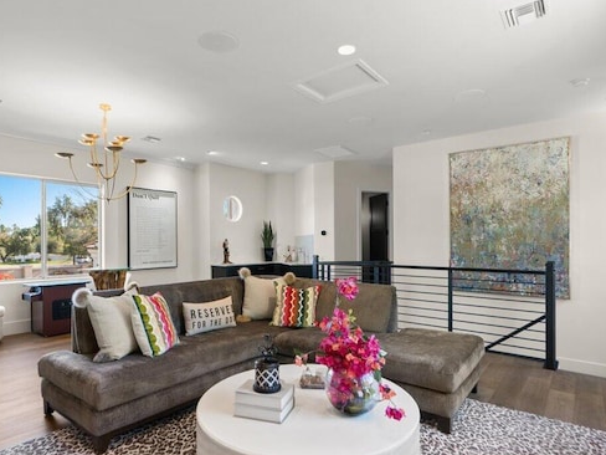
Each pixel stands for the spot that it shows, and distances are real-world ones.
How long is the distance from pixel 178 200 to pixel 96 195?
1.36 metres

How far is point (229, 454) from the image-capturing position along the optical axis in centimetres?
157

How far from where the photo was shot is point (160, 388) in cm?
244

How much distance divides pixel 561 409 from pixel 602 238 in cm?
201

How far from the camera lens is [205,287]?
366 cm

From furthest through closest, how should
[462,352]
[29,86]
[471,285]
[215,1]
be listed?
[471,285] → [29,86] → [462,352] → [215,1]

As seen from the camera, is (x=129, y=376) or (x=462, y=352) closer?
(x=129, y=376)

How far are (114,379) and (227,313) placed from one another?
1368 mm

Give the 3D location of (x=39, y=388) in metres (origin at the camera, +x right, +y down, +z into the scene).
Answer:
(-2.29, 1.40, 3.16)

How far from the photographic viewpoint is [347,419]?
5.94ft

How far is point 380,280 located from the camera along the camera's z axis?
593 cm

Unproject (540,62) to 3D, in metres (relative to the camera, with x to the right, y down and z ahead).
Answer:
(1.81, -1.25, 2.94)

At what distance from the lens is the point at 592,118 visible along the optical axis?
408 cm

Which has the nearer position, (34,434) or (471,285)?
(34,434)

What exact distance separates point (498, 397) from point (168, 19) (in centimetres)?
375

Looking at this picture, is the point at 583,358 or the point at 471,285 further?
the point at 471,285

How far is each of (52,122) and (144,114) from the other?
122 cm

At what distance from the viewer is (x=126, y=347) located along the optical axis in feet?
8.45

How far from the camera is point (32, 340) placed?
4.72 m

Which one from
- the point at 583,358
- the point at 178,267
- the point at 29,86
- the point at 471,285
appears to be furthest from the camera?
the point at 178,267

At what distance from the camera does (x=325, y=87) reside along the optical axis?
350cm

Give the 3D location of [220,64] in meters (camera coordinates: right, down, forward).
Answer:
(-0.65, -1.27, 2.93)

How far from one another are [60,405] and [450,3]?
137 inches
